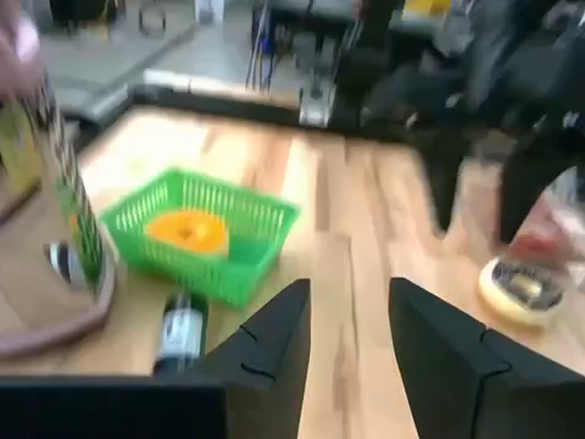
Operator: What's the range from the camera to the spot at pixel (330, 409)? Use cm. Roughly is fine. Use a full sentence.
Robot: The spot at pixel (330, 409) is at a depth of 29 cm.
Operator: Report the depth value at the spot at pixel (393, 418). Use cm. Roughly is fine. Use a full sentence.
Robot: Relative to the camera, the spot at pixel (393, 418) sits at a depth of 29 cm.
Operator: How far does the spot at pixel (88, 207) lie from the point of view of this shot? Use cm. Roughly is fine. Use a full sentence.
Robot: Measured from the camera, the spot at pixel (88, 207) is 31 cm away.
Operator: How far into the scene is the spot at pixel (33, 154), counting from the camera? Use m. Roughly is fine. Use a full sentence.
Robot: The spot at pixel (33, 154) is at a depth of 0.24 m.
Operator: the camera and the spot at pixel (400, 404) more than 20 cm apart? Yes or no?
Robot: yes
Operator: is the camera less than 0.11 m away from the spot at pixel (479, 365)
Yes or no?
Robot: yes
